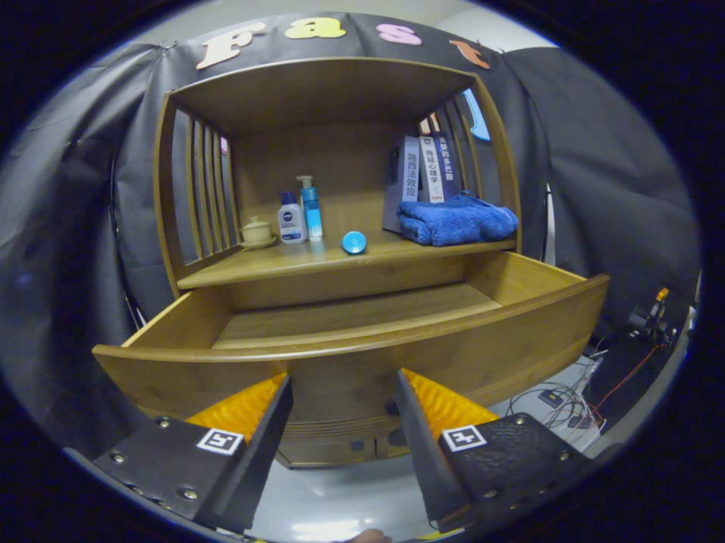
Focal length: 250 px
Please tell me whether the folded blue towel at (457, 220) or pixel (226, 231) is farther from the camera. Reply in plain English.
Answer:
It would be pixel (226, 231).
From where this photo was taken, how far away is the countertop at (279, 265)? Reply in plain English.
Answer:
Somewhere near 319 millimetres.
Which is nearer in depth, pixel (341, 136) or pixel (215, 127)? Reply in plain English.
Answer:
Should be pixel (215, 127).
From the camera, how far is the blue pump bottle at (311, 209)? Reply in plain English.
Answer:
573 millimetres from the camera.
